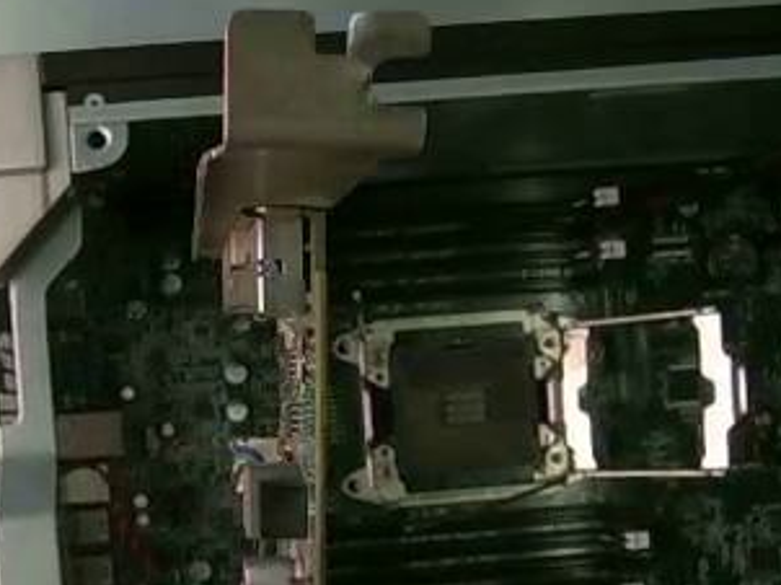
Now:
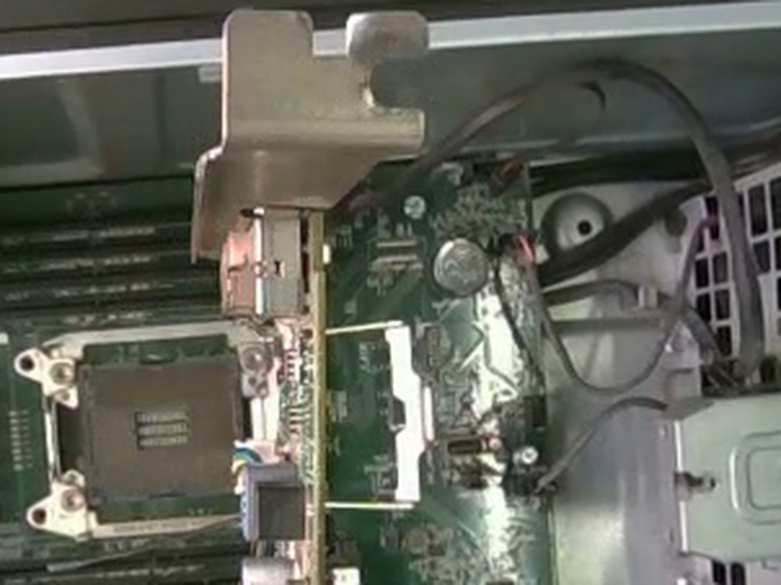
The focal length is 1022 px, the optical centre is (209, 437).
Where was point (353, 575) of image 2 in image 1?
[643, 538]
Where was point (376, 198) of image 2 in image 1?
[668, 198]
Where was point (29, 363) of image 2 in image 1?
[345, 347]
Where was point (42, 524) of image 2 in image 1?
[356, 493]
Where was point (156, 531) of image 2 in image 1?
[457, 500]
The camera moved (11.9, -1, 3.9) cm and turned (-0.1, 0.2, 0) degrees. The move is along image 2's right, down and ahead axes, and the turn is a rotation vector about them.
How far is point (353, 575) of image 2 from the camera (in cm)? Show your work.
Match in image 1: (643, 538)
Lens distortion: small
Corrected for the turn = (643, 538) rotated by (0.1, -0.2, 0) degrees = (639, 536)
Shift in x = 639 - 353 = 286 px
Pixels from centre = 639 - 209 = 430 px
Depth = (focal length * move right - pixels from centre * move ahead) / shift = (1022 * 11.9 - 430 * 3.9) / 286 = (12161.8 - 1677) / 286 = 10484.8 / 286 = 36.7 cm
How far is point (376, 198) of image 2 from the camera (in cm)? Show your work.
Match in image 1: (668, 198)
Lens distortion: small
Corrected for the turn = (668, 198) rotated by (0.1, -0.2, 0) degrees = (664, 196)
Shift in x = 664 - 376 = 288 px
Pixels from centre = 664 - 209 = 455 px
Depth = (focal length * move right - pixels from centre * move ahead) / shift = (1022 * 11.9 - 455 * 3.9) / 288 = (12161.8 - 1774.5) / 288 = 10387.3 / 288 = 36.1 cm
